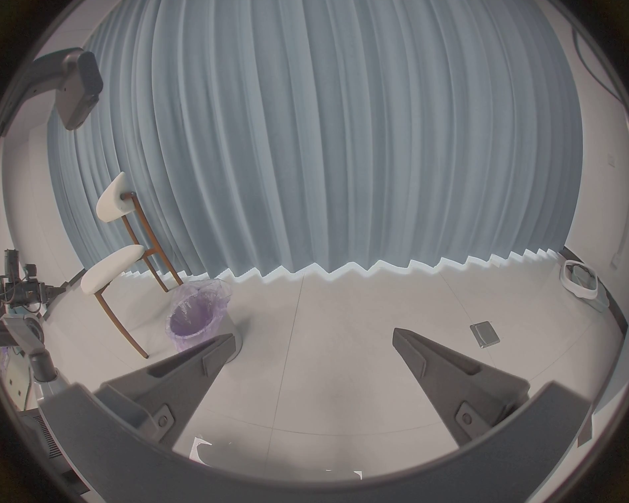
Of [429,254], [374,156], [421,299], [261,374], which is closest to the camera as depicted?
[261,374]

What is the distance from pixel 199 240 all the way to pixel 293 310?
2.302 feet

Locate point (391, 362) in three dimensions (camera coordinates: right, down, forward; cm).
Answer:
(26.9, 39.1, 50.7)

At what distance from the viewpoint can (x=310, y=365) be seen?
1.805 feet

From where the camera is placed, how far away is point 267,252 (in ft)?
3.143

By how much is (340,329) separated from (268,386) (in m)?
0.351

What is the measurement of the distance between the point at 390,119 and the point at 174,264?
62.95 inches

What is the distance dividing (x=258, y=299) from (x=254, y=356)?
329 mm

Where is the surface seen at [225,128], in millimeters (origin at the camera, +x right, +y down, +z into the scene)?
(-385, -532, 596)

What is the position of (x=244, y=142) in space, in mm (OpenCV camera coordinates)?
(-325, -502, 680)

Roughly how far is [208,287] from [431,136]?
3.547 ft

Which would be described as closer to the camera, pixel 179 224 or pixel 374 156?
pixel 374 156

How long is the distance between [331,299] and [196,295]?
1.944ft

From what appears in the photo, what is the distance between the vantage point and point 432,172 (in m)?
0.628

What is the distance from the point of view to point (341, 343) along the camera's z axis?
0.609m

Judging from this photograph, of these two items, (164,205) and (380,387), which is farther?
(164,205)

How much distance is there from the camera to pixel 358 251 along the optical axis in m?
0.918

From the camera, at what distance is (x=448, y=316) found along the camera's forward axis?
1.975ft

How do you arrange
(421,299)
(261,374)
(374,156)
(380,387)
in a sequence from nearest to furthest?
(380,387), (261,374), (374,156), (421,299)

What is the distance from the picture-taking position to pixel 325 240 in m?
0.841

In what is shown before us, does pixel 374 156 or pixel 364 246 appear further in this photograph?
pixel 364 246

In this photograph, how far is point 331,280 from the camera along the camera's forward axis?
0.935 metres

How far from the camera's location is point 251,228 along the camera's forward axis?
2.772 ft
